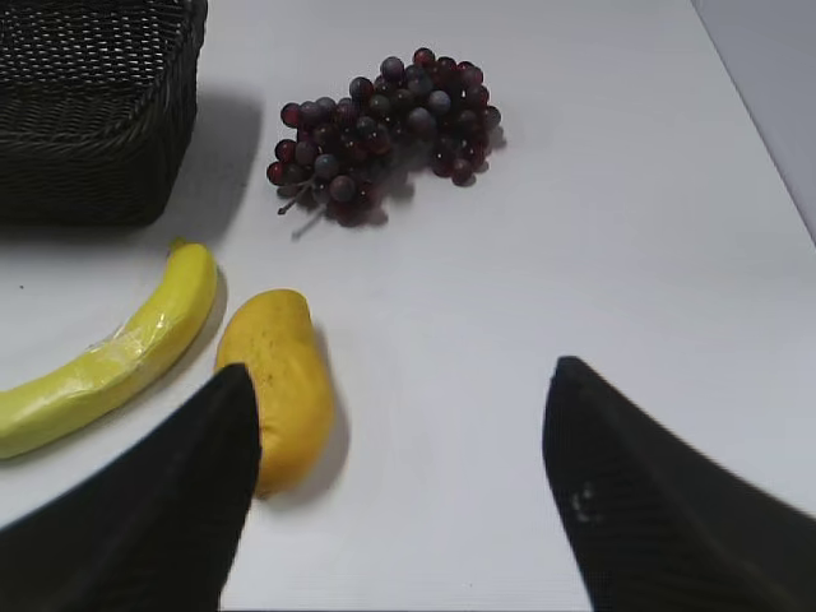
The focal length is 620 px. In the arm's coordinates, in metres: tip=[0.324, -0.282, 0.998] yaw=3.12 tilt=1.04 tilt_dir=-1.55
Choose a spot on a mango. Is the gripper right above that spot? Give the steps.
Mango: pixel (282, 375)
Spot straight below the gripper: (434, 595)
Error right in the picture ≈ -0.069 m
Error up in the picture ≈ 0.091 m
Picture right, in the arm's axes = (cos(yaw), sin(yaw)) = (cos(3.12), sin(3.12)) = (-1.000, 0.022)
Picture up, in the arm's axes = (-sin(yaw), cos(yaw)) = (-0.022, -1.000)
Move = error right × picture right + error up × picture up = -0.069 × (-1.000, 0.022) + 0.091 × (-0.022, -1.000) = (0.067, -0.093) m
New position = tip + move = (0.324, -0.282) + (0.067, -0.093) = (0.391, -0.375) m
Length of the move = √(0.067² + (-0.093)²) = 0.115 m
Lined up (within 0.02 m)? 0.115 ≥ 0.02, so no
